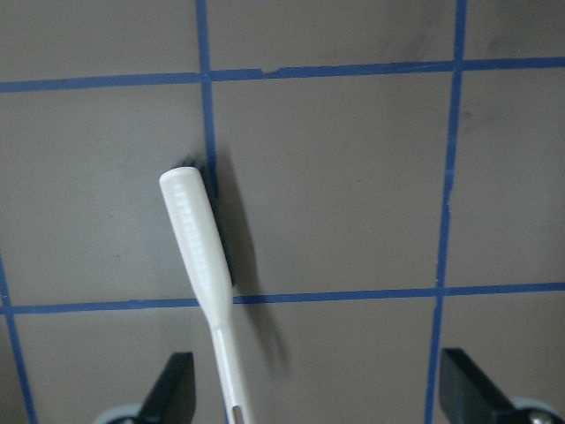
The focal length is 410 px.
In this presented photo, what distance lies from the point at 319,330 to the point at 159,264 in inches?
7.62

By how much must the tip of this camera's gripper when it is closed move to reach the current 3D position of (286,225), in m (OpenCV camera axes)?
(-0.009, -0.045, 0.276)

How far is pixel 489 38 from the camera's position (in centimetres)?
39.2

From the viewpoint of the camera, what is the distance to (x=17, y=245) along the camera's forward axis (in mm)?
439

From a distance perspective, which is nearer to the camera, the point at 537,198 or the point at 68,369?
the point at 537,198

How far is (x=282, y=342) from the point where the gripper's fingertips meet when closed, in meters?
0.323

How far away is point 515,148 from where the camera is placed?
0.419 m

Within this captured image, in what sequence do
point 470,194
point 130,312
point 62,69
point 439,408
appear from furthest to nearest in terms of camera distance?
point 439,408 → point 130,312 → point 470,194 → point 62,69

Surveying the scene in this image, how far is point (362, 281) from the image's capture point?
453 mm

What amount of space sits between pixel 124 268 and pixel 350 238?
24.8 centimetres

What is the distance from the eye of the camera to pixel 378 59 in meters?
0.396

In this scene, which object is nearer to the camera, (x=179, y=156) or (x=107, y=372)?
(x=179, y=156)

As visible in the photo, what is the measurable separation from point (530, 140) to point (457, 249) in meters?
0.132

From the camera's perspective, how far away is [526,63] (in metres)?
0.398

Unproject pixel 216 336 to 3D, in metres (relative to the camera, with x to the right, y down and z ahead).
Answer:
(-0.065, 0.120, 0.400)

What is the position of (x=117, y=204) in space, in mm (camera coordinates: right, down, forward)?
(-173, -9, 429)

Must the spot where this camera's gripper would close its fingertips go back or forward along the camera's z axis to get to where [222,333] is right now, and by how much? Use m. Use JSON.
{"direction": "forward", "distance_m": 0.239}

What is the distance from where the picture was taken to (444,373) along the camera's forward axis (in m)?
0.142

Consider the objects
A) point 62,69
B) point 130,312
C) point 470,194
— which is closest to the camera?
point 62,69

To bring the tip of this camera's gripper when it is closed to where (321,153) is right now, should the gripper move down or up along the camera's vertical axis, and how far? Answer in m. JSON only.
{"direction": "up", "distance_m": 0.119}

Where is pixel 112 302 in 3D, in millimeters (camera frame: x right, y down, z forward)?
(-191, 99, 456)

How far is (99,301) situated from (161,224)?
0.117 metres

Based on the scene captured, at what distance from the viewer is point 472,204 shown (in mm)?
433

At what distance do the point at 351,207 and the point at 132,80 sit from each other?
253 millimetres

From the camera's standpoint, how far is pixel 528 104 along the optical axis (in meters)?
0.408

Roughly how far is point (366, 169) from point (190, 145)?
0.596ft
